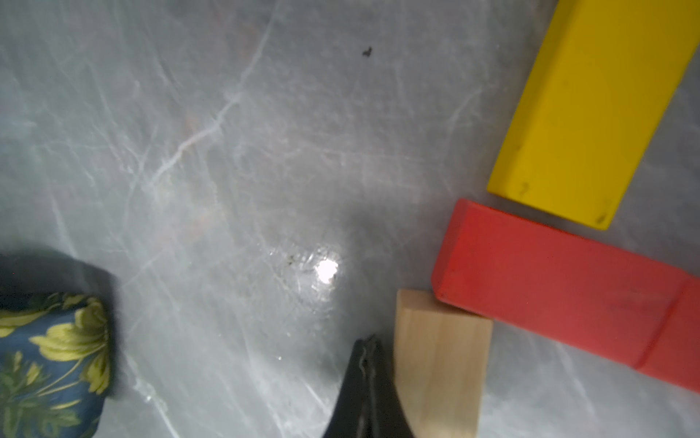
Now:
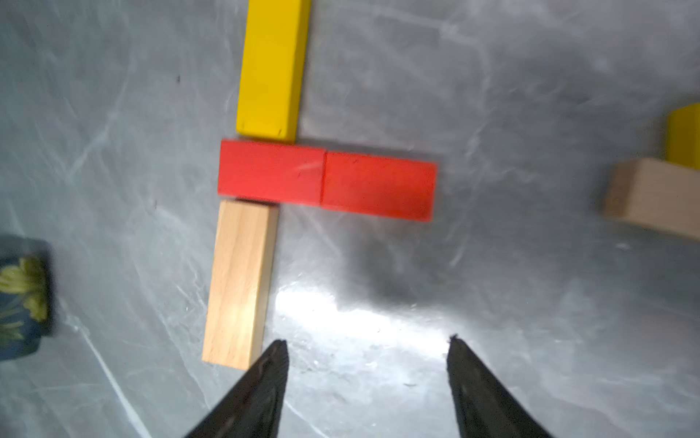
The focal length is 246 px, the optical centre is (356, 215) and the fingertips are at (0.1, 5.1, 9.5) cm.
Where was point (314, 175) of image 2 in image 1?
[648, 315]
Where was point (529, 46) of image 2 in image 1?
out of view
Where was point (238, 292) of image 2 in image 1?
out of view
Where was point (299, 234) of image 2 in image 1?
[530, 363]
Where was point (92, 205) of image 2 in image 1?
[184, 236]
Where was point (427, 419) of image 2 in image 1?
out of view
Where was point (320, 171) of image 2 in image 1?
[663, 310]
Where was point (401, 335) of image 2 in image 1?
out of view
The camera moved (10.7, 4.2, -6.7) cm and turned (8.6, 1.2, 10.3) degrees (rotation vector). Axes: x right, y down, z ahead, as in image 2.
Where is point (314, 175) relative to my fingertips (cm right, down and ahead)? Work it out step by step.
Match in image 1: (648, 315)
Lens distortion: small
Corrected for the turn = (648, 315) rotated by (-8.6, -1.2, -10.3) degrees = (669, 300)
Parallax in x = 669 - 314 = 355 px
Pixels from centre = 669 - 356 = 313 px
Depth = (focal length * move right - pixels from centre * move ahead) / parallax = (246 * 10.7 - 313 * (-6.7)) / 355 = (2632.2 - (-2097.1)) / 355 = 4729.3 / 355 = 13.3 cm
Right of the camera ≈ -2.3 cm
Down from the camera ≈ -2.0 cm
Offset = (right, down, depth) - fingertips = (-2.3, -2.0, 13.3) - (0.1, 5.1, 9.5) = (-2.4, -7.1, 3.8) cm
Between the fingers? no
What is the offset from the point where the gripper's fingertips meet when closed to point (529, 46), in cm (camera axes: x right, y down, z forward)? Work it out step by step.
Match in image 1: out of view, so can't triangulate
Estimated depth ≈ 13.6 cm
Right of the camera ≈ 9.5 cm
Down from the camera ≈ -8.7 cm
Offset = (right, down, depth) - fingertips = (9.5, -8.7, 13.6) - (0.1, 5.1, 9.5) = (9.4, -13.8, 4.1) cm
Between the fingers? no
